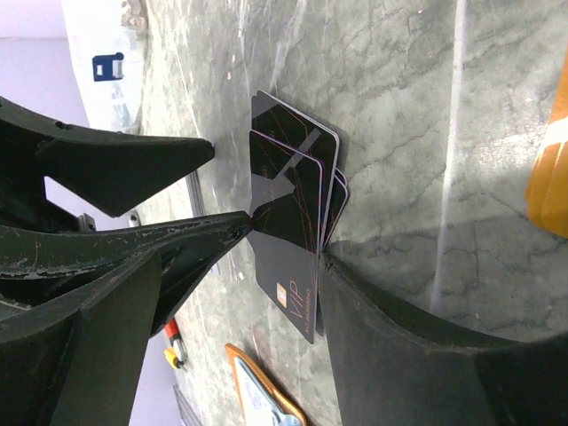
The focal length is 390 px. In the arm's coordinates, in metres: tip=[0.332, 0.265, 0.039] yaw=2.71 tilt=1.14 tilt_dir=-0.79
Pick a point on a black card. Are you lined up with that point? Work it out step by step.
Black card: at (287, 172)
Going straight down, the gripper lands at: (301, 240)
Gap right in the image ≈ -0.013 m
Gap up in the image ≈ 0.025 m
Image right, in the arm's axes = (cos(yaw), sin(yaw)) = (cos(2.71), sin(2.71)) = (-0.908, 0.418)
Image up, in the arm's axes = (-sin(yaw), cos(yaw)) = (-0.418, -0.908)
Move = gap right · image right + gap up · image up = -0.013 · (-0.908, 0.418) + 0.025 · (-0.418, -0.908) = (0.001, -0.028) m
Goal = tip + move = (0.332, 0.265) + (0.001, -0.028) = (0.333, 0.237) m
Length of the move = √(0.001² + (-0.028)²) = 0.028 m
Lined up (within 0.02 m)? 0.028 ≥ 0.02, so no
